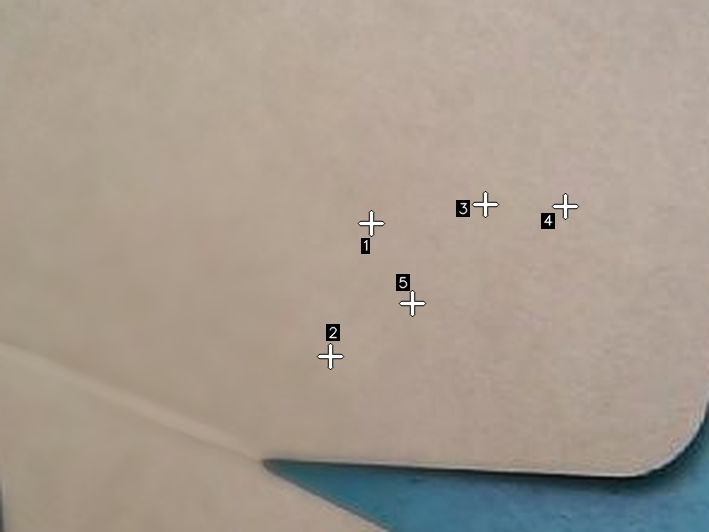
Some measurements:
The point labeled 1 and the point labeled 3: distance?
3.0 cm.

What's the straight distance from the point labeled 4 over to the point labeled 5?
4.5 cm.

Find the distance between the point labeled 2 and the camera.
30.0 cm.

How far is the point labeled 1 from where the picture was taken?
31.0 cm.

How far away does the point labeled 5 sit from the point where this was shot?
29.9 cm.

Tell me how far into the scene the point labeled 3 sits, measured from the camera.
30.4 cm.

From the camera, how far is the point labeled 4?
29.8 cm.

